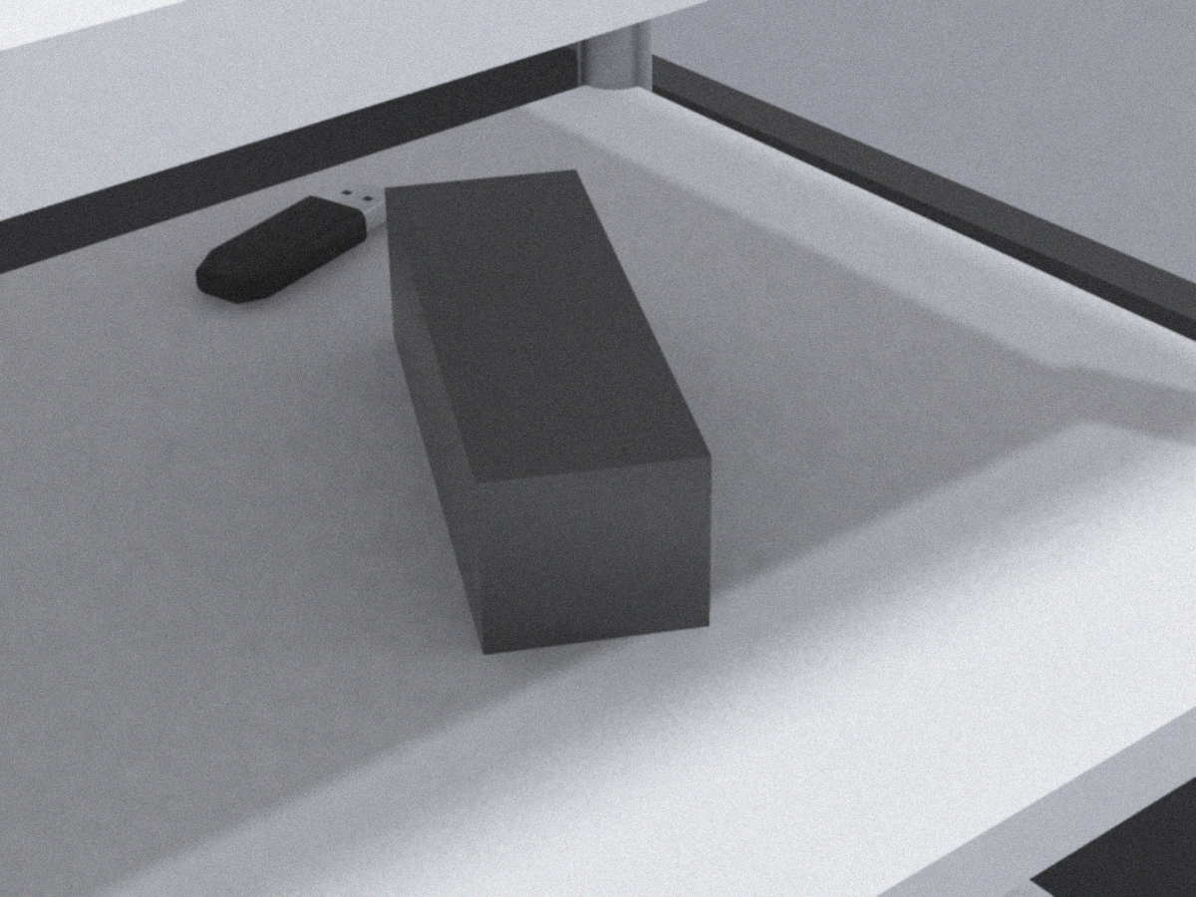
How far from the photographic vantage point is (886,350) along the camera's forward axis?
1.455ft

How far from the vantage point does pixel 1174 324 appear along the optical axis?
76.9 cm

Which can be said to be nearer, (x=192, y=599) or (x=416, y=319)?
(x=192, y=599)

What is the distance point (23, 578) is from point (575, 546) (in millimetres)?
89

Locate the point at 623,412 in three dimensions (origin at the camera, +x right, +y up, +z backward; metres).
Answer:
(0.004, 0.005, -0.366)

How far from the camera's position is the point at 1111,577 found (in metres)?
0.380

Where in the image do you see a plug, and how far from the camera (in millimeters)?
[291, 243], 467 millimeters

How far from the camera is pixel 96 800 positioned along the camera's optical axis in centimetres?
33.7

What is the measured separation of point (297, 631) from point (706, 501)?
6.5 cm

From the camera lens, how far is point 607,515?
1.170ft

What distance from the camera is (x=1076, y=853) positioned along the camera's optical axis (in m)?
0.892

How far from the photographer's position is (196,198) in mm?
1241

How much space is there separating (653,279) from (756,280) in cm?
1.9

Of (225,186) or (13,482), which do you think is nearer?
(13,482)

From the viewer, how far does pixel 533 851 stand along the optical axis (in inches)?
12.86

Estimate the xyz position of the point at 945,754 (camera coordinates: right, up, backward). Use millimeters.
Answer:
(48, -42, -343)

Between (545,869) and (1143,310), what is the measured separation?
497mm

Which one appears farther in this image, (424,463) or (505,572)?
(424,463)
